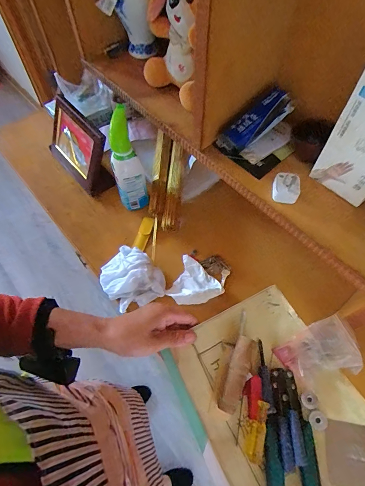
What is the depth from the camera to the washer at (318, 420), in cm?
36.0
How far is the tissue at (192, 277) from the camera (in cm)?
61.4
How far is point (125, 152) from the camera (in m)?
0.612
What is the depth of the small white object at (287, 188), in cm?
46.6
